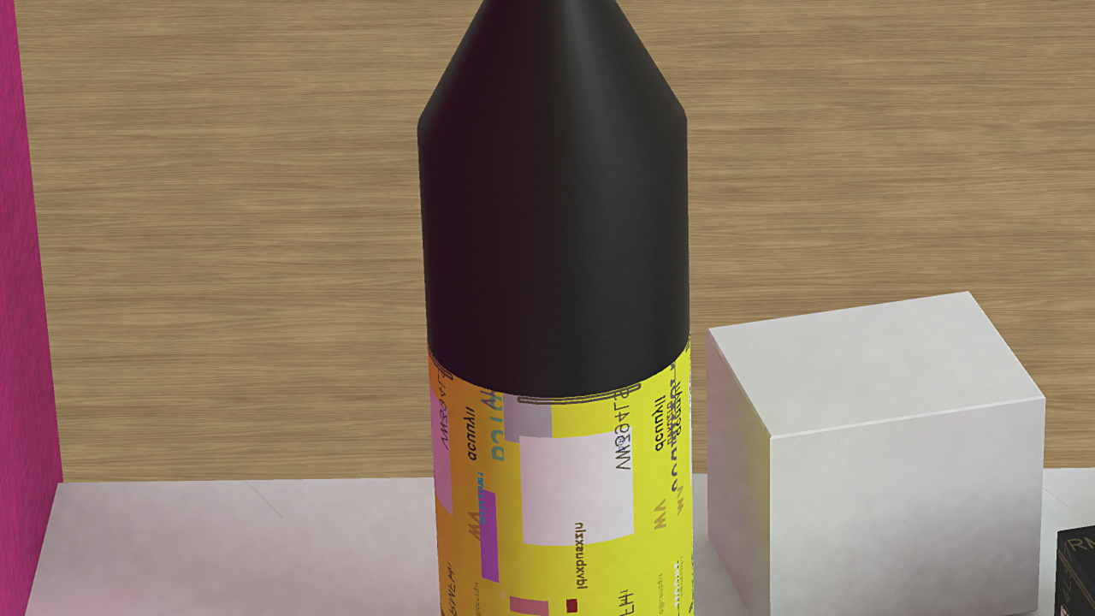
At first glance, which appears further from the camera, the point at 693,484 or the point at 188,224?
the point at 188,224

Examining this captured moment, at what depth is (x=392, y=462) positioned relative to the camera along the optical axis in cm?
271.7

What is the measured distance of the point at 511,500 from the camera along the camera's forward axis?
1.288 meters

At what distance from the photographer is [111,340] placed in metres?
2.883

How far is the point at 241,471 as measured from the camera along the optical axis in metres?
2.712

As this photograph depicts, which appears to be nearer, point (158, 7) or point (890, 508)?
point (890, 508)

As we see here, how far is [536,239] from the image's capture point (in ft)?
4.061

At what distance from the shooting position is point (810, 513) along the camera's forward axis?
138.4 cm

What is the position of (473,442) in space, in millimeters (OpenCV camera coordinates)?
(-24, 44, 1285)

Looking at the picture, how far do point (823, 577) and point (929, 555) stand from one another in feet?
0.131

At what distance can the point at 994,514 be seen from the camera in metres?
1.403

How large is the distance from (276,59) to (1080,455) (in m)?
0.912

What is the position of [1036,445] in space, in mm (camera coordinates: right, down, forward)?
(175, 49, 1393)

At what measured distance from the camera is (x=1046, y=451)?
2.705m

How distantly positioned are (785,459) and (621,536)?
98 millimetres

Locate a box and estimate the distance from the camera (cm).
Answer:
[875,463], 138.0 cm

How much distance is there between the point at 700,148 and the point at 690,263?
0.198m

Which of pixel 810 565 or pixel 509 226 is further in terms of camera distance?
pixel 810 565
